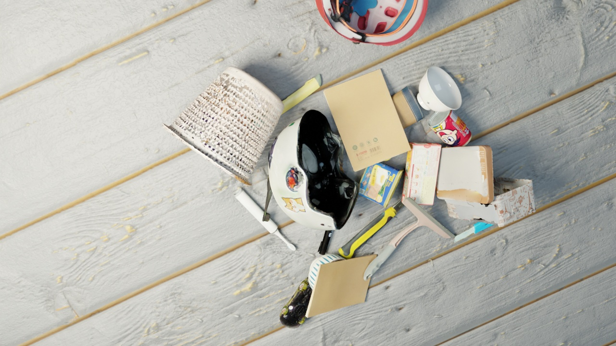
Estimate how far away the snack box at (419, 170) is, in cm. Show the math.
Edges: (426, 143), (418, 204)
Physical size ~ 15.4 cm
Size in pixels = sqrt((426 - 418)**2 + (204 - 143)**2) = 62 px
Focal length ~ 440 px
Depth = focal length * physical size / size in pixels = 440 * 15.4 / 62 = 109.3 cm
